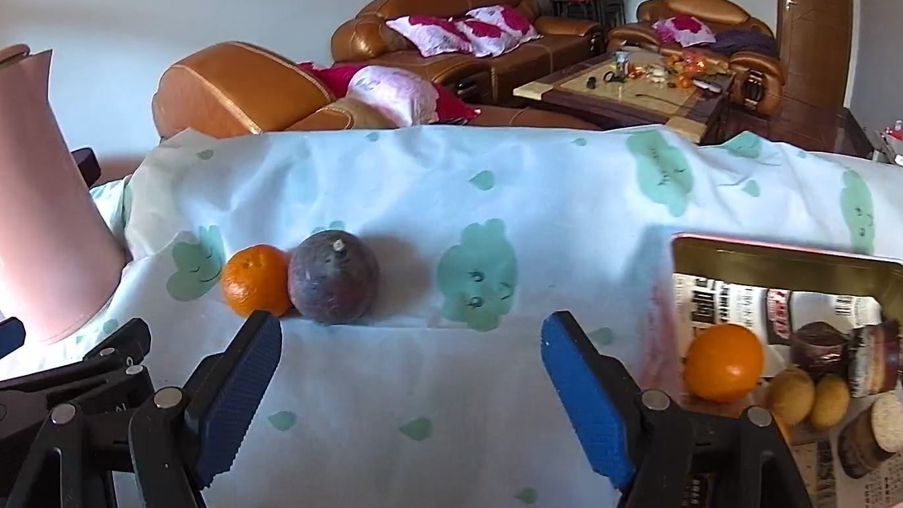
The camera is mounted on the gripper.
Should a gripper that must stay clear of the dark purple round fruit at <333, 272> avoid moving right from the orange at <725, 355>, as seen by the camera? No
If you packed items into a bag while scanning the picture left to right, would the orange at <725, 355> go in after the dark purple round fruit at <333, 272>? Yes
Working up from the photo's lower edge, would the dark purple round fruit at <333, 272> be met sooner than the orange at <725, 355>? No
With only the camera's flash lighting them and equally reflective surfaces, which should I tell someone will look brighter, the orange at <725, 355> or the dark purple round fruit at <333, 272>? The orange
